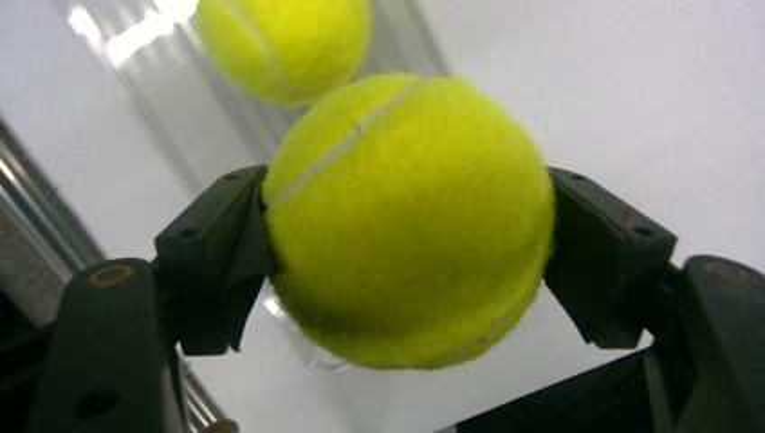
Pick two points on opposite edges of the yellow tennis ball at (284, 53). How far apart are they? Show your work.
Real size ≈ 6.1 cm
Endpoints: (210, 53), (363, 53)
Apparent size = 363 - 210 = 153 px
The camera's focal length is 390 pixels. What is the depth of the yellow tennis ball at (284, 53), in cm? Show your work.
Distance from the camera = focal length × real size / apparent size = 390 × 6.1 / 153 = 15.5 cm
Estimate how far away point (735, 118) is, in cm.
20.8
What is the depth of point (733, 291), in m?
0.06
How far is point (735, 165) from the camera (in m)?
0.22
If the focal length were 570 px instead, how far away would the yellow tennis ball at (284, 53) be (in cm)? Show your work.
Distance from the camera = focal length × real size / apparent size = 570 × 6.1 / 153 = 22.7 cm
